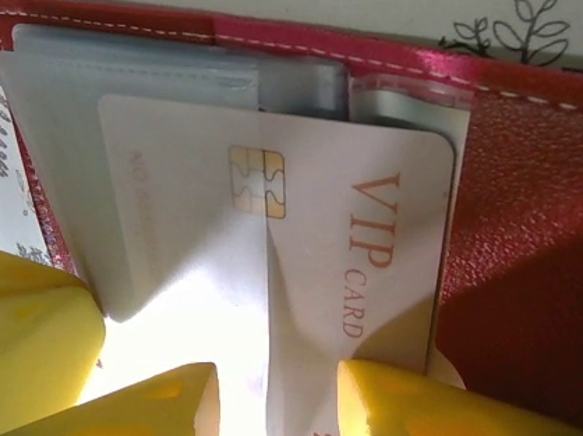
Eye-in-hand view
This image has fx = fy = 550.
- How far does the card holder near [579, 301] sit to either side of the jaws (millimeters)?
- right: 36 millimeters
